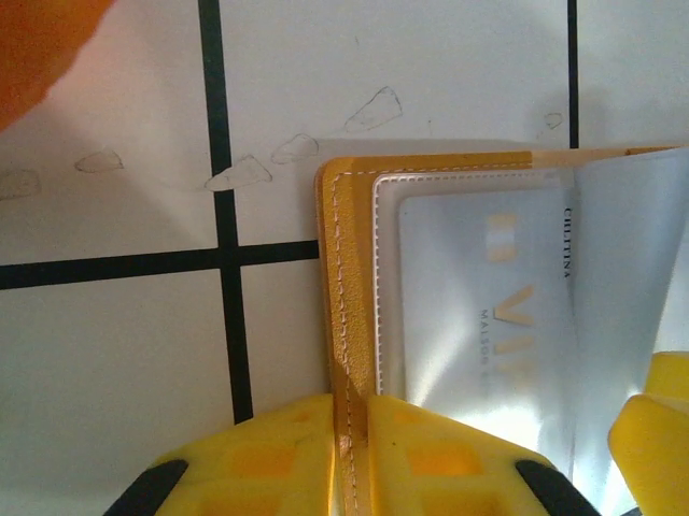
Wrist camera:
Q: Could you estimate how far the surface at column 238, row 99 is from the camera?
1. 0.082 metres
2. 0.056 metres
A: 1.
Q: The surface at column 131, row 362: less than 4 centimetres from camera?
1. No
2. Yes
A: 1.
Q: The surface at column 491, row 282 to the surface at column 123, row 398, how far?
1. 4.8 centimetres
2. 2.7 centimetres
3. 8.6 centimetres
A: 3.
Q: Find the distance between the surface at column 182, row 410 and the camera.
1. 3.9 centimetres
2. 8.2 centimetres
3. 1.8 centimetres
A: 2.
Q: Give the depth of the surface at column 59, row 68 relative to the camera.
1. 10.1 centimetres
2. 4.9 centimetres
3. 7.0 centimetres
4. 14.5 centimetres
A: 3.
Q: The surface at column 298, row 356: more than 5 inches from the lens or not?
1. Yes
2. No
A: 2.
